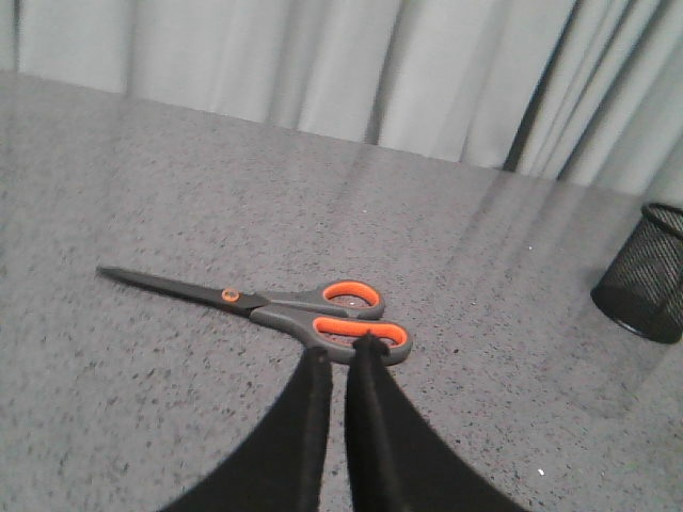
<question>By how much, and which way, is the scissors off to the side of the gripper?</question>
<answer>Right by 0.4 cm</answer>
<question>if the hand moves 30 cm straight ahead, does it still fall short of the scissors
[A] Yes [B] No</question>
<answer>[B]</answer>
